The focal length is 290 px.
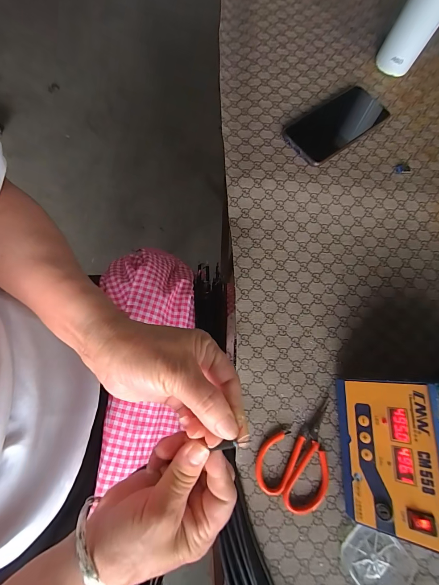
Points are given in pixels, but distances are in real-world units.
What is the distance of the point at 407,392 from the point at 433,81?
0.497 meters

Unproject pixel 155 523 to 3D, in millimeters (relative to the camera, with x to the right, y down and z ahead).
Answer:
(-40, 145, 182)

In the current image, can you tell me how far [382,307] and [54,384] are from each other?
1.217 feet

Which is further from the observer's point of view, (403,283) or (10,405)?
(403,283)

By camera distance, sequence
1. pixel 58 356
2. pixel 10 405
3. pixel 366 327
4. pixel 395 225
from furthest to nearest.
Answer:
pixel 395 225 > pixel 366 327 > pixel 58 356 > pixel 10 405

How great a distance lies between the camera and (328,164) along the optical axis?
1.288 ft

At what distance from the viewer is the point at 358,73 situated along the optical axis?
17.52 inches

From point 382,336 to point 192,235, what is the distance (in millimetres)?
898

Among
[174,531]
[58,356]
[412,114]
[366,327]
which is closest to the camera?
[174,531]

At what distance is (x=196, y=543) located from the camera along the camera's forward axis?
0.635ft

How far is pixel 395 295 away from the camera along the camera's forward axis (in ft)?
1.210

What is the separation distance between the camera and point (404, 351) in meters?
0.353

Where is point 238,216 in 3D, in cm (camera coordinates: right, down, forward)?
(2.5, -9.8, 37.7)

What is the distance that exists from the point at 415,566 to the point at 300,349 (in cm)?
23.7

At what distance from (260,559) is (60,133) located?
136.9 centimetres

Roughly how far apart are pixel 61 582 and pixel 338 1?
78.5 centimetres

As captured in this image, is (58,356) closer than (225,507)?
No

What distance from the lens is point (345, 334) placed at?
0.353 metres

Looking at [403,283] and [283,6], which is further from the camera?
[283,6]

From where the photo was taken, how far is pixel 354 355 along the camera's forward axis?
1.135ft

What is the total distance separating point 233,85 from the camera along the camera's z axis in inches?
16.55

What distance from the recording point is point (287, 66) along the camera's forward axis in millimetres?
433

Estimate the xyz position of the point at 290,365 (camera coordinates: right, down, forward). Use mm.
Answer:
(84, 86, 341)
